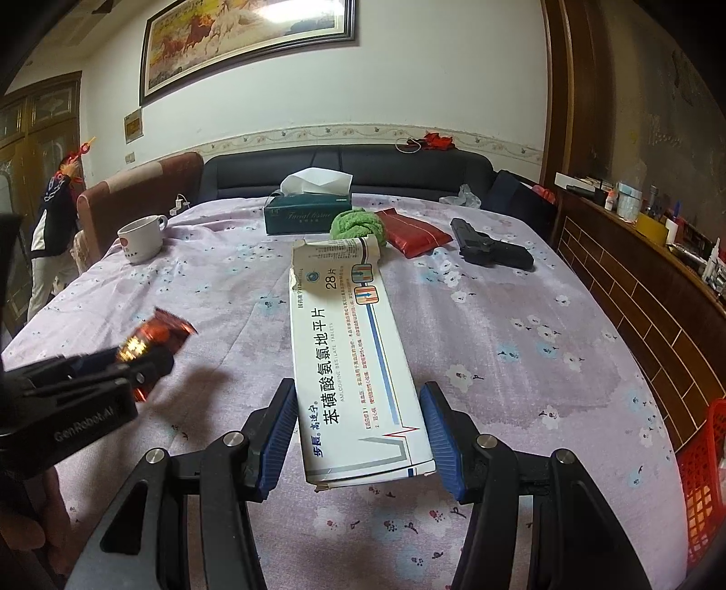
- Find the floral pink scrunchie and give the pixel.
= not in frame
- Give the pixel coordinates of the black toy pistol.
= <492, 249>
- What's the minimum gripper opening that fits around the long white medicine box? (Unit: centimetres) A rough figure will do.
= 5
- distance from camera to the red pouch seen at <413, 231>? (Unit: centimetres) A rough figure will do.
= 41
